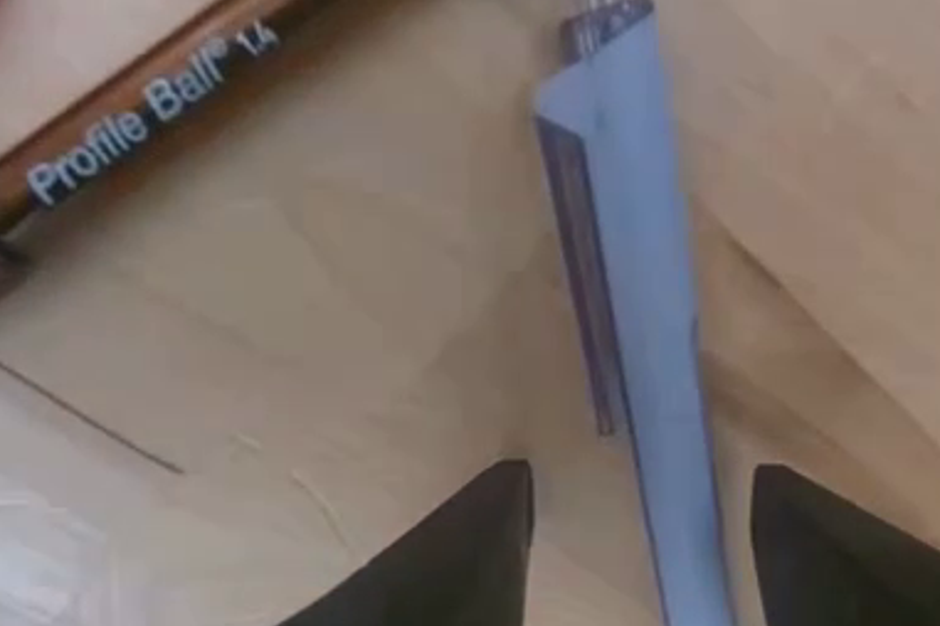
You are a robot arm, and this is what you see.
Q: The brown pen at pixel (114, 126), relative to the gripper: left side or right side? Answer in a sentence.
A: The brown pen at pixel (114, 126) lies to the gripper's left.
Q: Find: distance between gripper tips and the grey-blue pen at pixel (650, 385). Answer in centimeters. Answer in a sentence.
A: The straight-line distance between the gripper tips and the grey-blue pen at pixel (650, 385) is 1.9 cm.
